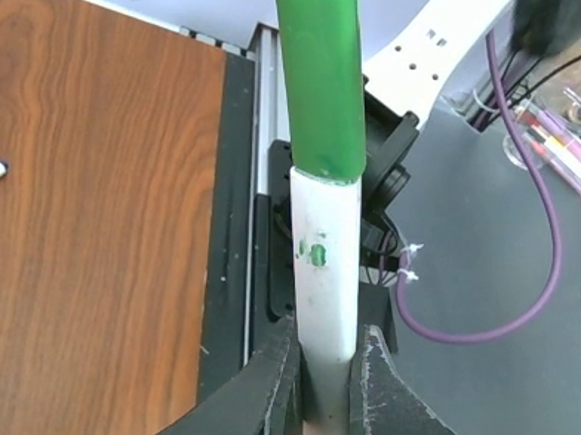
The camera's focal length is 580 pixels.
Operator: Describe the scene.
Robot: A black gripper holds a green and white marker upright in the middle of the view. A brown wood-grain surface is on the left, with a dark strip and a metal rail beside it. On the right are a grey surface, a looping purple cable and some colourful pens in the background.
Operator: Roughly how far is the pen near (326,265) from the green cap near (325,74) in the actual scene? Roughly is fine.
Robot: Estimated: 0.03 meters.
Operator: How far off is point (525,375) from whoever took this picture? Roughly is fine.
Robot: It's 0.51 meters away.
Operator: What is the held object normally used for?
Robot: Writing or drawing.
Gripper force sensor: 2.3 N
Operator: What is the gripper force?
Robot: The gripper force is 2.3 N.
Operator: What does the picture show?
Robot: A gripper is holding a green and white marker above a work area with a wood-grain surface and a purple cable.
